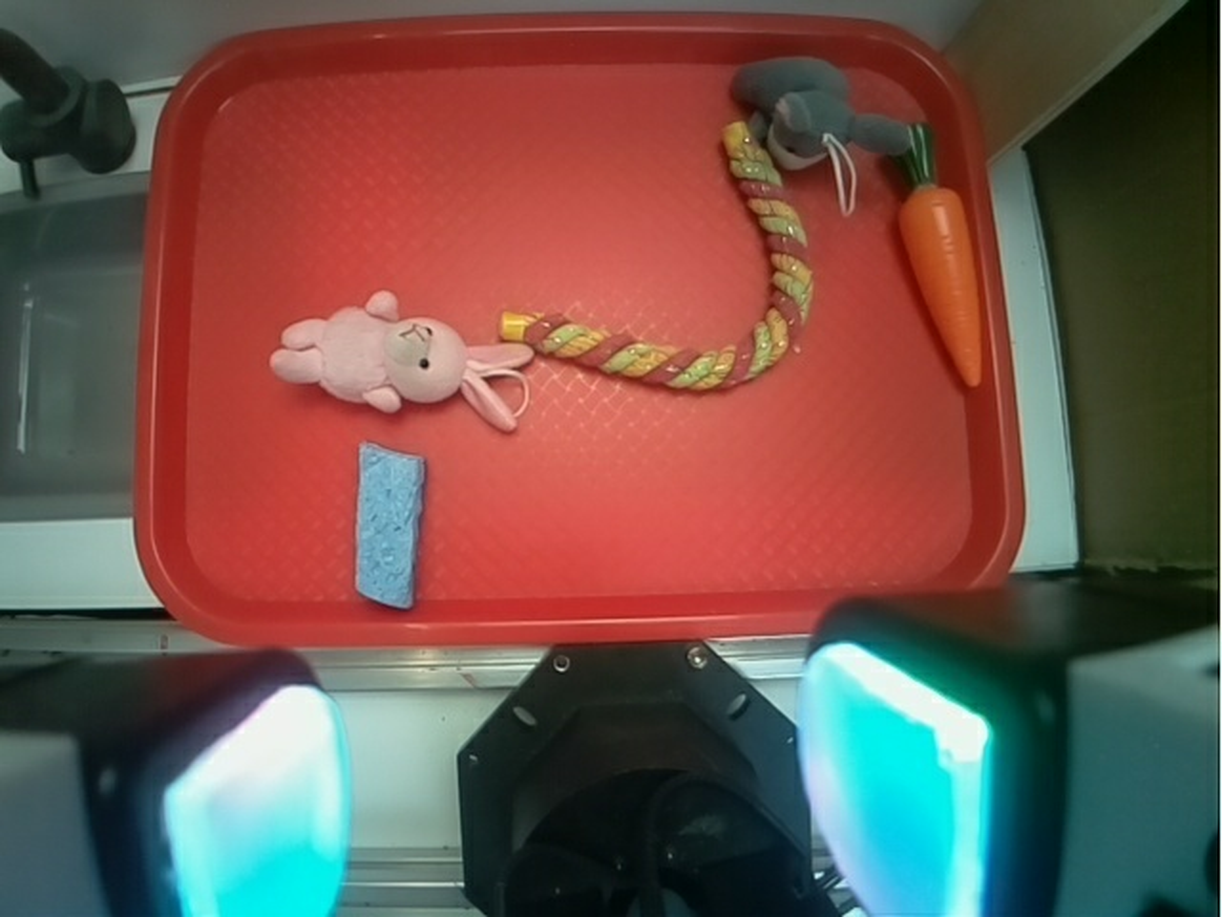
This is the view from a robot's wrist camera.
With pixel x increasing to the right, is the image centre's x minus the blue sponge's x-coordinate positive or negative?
Positive
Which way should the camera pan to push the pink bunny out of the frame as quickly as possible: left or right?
Right
